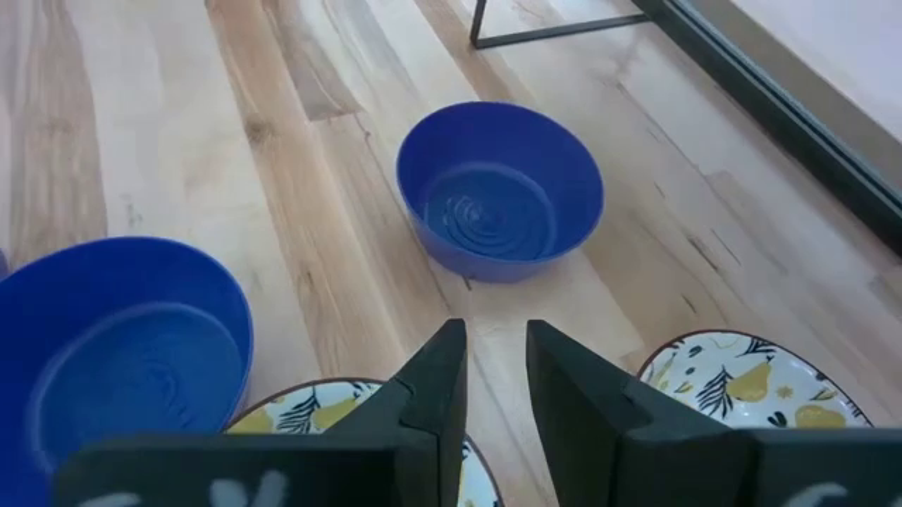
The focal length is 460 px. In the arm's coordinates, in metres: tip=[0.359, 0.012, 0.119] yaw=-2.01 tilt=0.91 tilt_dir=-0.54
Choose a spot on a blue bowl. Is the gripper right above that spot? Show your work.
Blue bowl: at (499, 176)
Spot straight below the gripper: (437, 433)
Offset right in the picture: about 0.038 m
Offset up in the picture: about 0.165 m
Picture right, in the arm's axes = (cos(yaw), sin(yaw)) = (cos(-2.01), sin(-2.01)) = (-0.425, -0.905)
Picture up, in the arm's axes = (-sin(yaw), cos(yaw)) = (0.905, -0.425)
Move = offset right * picture right + offset up * picture up = 0.038 * (-0.425, -0.905) + 0.165 * (0.905, -0.425) = (0.133, -0.105) m
Target = tip + move = (0.359, 0.012) + (0.133, -0.105) = (0.492, -0.093) m
Length of the move = sqrt(0.133^2 + (-0.105)^2) = 0.169 m
Lined up (within 0.02 m)? 0.169 >= 0.02, so no
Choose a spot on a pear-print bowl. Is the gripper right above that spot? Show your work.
Pear-print bowl: at (722, 371)
Spot straight below the gripper: (437, 433)
Offset right in the picture: about 0.135 m
Offset up in the picture: about 0.026 m
Picture right, in the arm's axes = (cos(yaw), sin(yaw)) = (cos(-2.01), sin(-2.01)) = (-0.425, -0.905)
Picture up, in the arm's axes = (-sin(yaw), cos(yaw)) = (0.905, -0.425)
Move = offset right * picture right + offset up * picture up = 0.135 * (-0.425, -0.905) + 0.026 * (0.905, -0.425) = (-0.034, -0.133) m
Target = tip + move = (0.359, 0.012) + (-0.034, -0.133) = (0.325, -0.121) m
Length of the move = sqrt((-0.034)^2 + (-0.133)^2) = 0.137 m
Lined up (within 0.02 m)? 0.137 >= 0.02, so no
